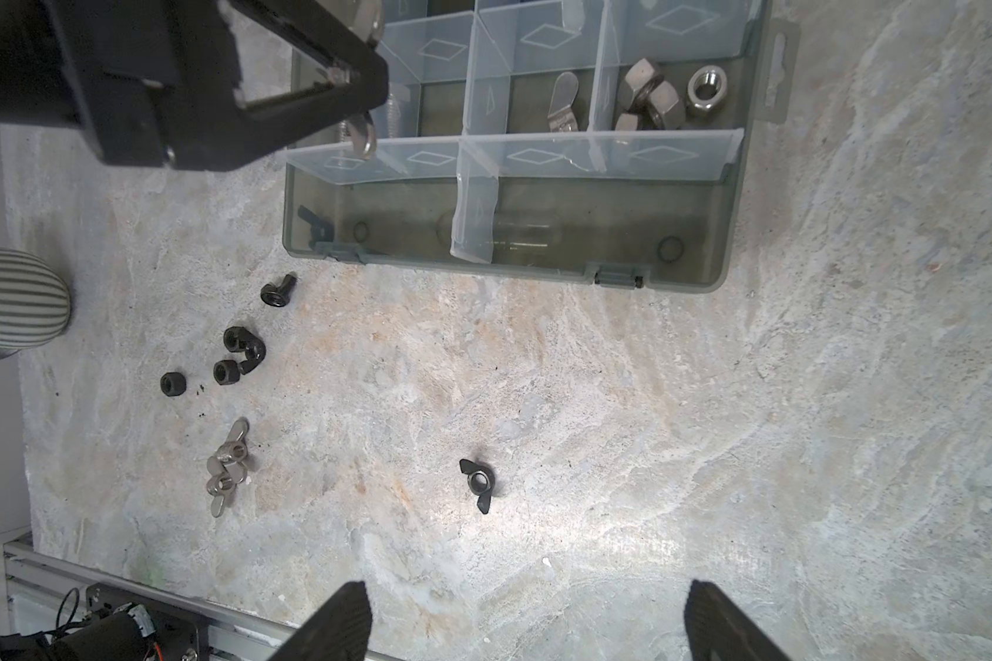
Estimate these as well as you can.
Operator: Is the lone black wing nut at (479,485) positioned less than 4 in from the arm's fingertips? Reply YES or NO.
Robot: NO
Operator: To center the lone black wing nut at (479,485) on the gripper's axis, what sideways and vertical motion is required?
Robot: 1.3 in to the left, 4.5 in down
